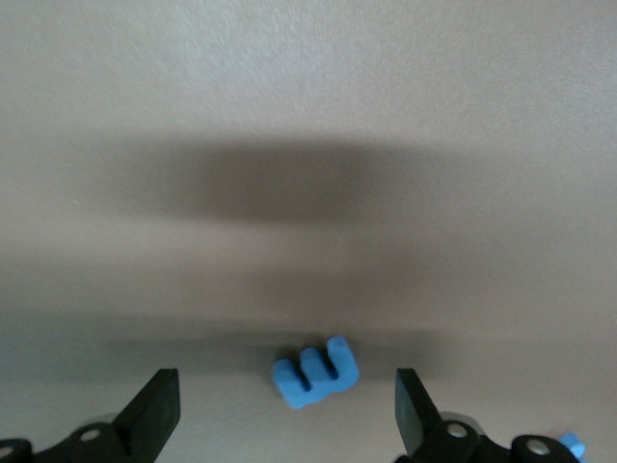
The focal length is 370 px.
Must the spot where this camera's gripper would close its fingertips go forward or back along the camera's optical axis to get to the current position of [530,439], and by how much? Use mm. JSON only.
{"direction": "back", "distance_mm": 66}

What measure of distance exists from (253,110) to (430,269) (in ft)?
0.325

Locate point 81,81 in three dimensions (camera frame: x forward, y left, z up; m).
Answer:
(0.129, 0.080, 0.054)

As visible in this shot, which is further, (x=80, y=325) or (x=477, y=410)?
(x=477, y=410)

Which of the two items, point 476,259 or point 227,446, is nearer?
point 476,259

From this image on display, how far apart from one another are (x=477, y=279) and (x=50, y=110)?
7.18 inches

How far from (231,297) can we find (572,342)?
0.548 feet

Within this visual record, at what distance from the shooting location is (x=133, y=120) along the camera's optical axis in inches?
5.29

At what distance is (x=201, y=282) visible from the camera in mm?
157

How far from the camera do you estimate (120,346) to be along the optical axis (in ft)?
0.539

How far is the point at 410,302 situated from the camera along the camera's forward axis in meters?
0.168

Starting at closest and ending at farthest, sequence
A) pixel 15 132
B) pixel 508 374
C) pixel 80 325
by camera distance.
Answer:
pixel 15 132 < pixel 80 325 < pixel 508 374

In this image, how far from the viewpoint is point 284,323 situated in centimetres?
16.7

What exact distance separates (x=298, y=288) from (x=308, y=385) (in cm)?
4.9

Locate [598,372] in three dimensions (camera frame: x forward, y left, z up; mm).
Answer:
(191, -148, -71)

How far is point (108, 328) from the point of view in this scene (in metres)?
0.161

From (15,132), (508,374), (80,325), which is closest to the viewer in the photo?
(15,132)

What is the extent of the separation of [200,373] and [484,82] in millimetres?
172

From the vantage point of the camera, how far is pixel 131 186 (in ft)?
0.466

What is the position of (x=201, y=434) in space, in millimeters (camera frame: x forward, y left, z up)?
(184, 54, -99)

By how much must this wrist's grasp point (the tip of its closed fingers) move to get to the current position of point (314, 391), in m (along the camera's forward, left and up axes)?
(0.007, -0.012, -0.009)

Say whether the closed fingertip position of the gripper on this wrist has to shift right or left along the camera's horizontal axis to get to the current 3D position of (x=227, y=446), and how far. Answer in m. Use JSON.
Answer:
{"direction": "left", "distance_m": 0.033}

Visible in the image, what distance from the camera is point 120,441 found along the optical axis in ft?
0.344

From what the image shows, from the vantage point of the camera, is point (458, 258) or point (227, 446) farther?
point (227, 446)

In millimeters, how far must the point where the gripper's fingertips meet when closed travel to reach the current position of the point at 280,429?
42

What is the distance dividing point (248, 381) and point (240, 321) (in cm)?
3.3

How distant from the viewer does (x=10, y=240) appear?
0.476 feet
